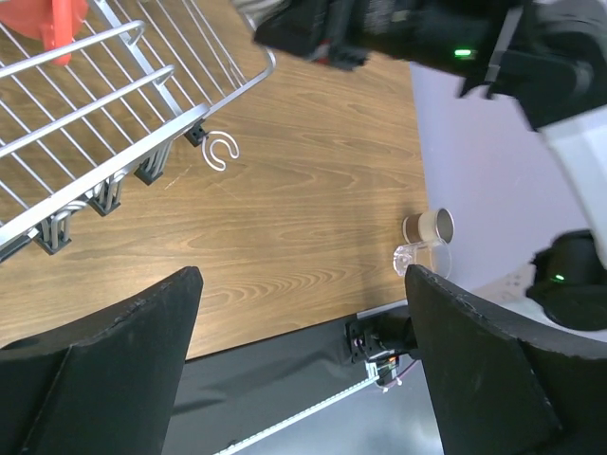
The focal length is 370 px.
The estimated width of the cup at (429, 227) is 6 centimetres.
The direct distance between the cup at (429, 227) and the dish rack at (158, 70) works out to 65 centimetres.
Of the cup at (429, 227) and the dish rack at (158, 70), the camera is closer to the dish rack.
The real-world length of the cup at (429, 227) comes to approximately 11 centimetres.
